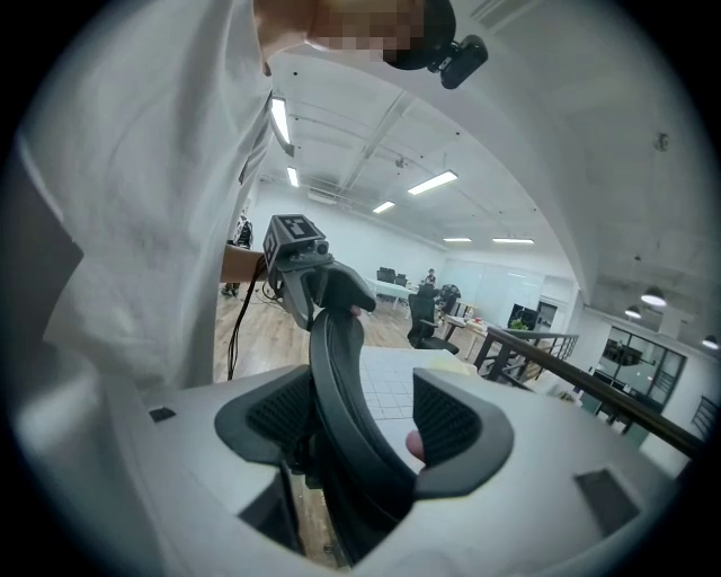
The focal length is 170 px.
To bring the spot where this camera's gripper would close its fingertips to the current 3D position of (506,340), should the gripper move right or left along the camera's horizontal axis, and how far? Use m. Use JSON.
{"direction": "right", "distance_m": 0.925}

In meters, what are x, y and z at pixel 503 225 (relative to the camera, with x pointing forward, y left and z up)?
(4.155, -4.317, 1.861)

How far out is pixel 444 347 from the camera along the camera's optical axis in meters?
1.836

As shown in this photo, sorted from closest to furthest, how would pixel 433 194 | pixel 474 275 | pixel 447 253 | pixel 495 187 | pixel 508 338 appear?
pixel 508 338, pixel 495 187, pixel 433 194, pixel 474 275, pixel 447 253

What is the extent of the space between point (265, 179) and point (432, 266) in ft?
21.194

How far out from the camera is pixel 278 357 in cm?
159.2

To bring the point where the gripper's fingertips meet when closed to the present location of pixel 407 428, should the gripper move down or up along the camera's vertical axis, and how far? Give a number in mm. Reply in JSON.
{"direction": "down", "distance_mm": 384}

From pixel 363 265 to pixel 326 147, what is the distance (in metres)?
3.565

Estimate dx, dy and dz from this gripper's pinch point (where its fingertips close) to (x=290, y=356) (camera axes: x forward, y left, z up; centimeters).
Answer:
(155.8, 75.7, -69.4)

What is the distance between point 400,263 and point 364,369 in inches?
212.82

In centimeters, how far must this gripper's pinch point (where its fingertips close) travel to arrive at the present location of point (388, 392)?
59.0

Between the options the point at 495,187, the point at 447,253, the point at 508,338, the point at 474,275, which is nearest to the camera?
the point at 508,338

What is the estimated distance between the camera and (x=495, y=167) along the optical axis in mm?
2238

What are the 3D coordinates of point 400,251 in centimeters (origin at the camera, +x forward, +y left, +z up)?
(574.6, -134.6, 121.2)

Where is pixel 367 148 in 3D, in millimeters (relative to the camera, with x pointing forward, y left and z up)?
(2682, -116, 2610)

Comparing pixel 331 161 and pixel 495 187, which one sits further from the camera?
pixel 331 161

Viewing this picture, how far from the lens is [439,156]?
258.4cm

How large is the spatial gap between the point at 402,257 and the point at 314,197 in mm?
3527

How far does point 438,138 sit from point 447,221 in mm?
3852

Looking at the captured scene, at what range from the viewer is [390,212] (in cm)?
548.5

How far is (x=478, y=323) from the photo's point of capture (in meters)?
2.172

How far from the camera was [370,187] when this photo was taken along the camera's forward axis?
4817mm

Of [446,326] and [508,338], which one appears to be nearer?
[508,338]

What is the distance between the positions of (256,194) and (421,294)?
5715mm

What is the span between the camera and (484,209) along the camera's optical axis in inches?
151.64

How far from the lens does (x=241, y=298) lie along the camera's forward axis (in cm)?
266.3

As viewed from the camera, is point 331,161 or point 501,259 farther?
point 501,259
